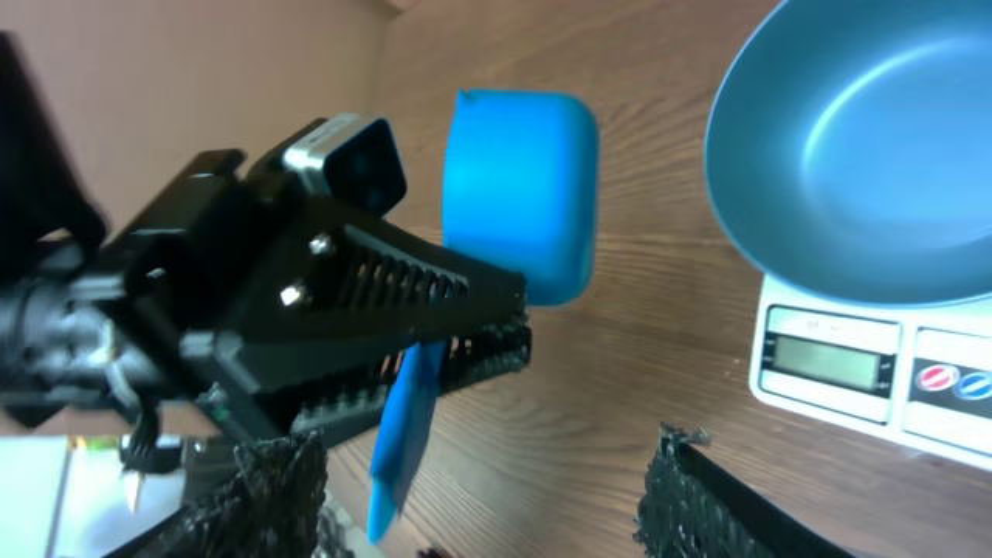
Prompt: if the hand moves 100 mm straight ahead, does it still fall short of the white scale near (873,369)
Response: yes

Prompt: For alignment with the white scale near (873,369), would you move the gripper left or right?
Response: Going by the photo, right.

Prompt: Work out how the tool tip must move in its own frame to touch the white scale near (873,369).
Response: Move 205 mm to the right, 86 mm down and 154 mm forward.

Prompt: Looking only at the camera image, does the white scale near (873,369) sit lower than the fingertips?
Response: No.

